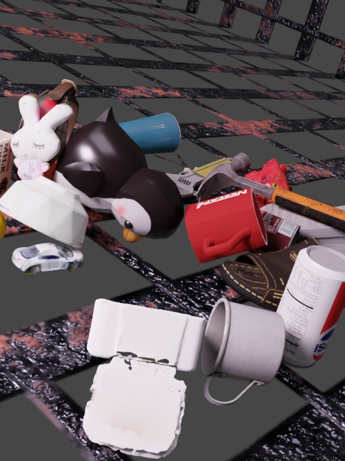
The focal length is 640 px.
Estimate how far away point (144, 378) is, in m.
0.552
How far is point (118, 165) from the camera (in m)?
0.819
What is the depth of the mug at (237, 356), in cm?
67.3
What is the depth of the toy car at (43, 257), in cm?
77.7
